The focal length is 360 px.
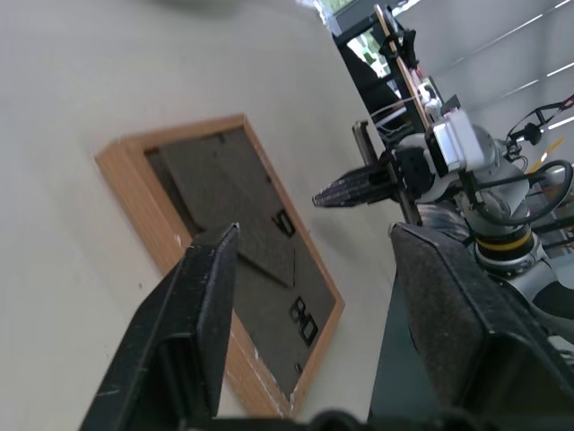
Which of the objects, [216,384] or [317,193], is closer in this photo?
[216,384]

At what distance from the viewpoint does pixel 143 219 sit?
0.575 ft

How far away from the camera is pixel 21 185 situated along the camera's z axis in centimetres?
14.4

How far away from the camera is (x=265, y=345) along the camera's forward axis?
199mm

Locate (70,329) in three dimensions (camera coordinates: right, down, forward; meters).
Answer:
(-0.087, 0.046, 0.140)

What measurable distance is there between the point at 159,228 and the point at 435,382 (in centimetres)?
14.1

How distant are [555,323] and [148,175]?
435 millimetres

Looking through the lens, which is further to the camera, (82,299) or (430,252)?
(82,299)

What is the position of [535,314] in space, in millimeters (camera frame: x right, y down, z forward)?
(282, 111, 395)

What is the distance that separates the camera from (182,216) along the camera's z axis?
0.183m

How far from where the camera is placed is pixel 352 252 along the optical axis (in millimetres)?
360

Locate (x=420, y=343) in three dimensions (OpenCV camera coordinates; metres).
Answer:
(0.031, 0.029, 0.081)

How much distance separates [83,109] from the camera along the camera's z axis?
17.7cm

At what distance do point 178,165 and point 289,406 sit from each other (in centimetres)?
14.7

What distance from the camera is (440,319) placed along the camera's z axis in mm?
72

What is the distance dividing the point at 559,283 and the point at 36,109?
0.505 meters

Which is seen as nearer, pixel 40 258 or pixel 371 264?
pixel 40 258

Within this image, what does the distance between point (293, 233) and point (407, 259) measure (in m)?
0.183

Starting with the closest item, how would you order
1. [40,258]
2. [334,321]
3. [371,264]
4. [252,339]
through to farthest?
[40,258], [252,339], [334,321], [371,264]

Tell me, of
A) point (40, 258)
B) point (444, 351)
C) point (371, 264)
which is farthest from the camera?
point (371, 264)

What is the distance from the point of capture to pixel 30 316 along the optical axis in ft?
0.433

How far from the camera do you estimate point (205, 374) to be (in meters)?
0.065

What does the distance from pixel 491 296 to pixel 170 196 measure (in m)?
0.154
